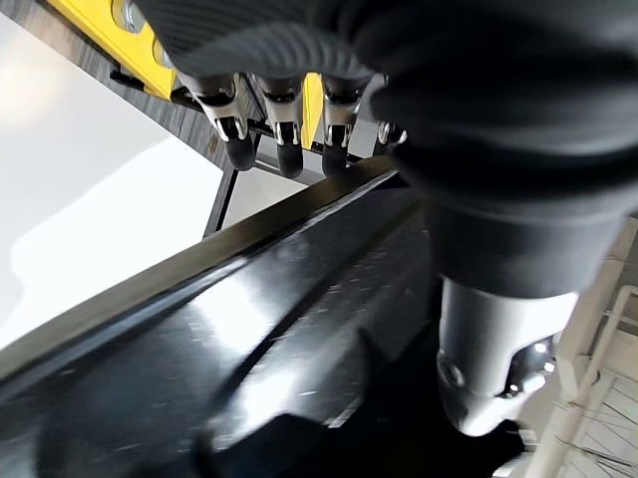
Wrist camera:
(1) Who is nearer to the camera, point (532, 260) or point (62, 32)?
Solution: Point (532, 260) is closer.
(2) need distance point (62, 32) to point (148, 311)
No need to be exact.
Solution: Just about 39 inches.
(3) At what distance from the camera does point (551, 346) appear? No need to be exact.
Solution: That's 3 inches.
(4) Tell me the distance from the camera to point (68, 383). No need to be exact.
Solution: Somewhere near 3 inches.
(5) Could you work out the distance between point (532, 260) and point (551, 346)? No need to be exact.
Solution: ~1 inch
(6) Depth reading at point (188, 79)? No need to be exact.
Solution: Estimated at 4 inches.
(7) What depth does the camera see point (108, 399) at? No need to be exact.
Solution: 3 inches.
(8) How far is point (188, 79) to point (68, 383)? No need to be exact.
Solution: ~4 inches
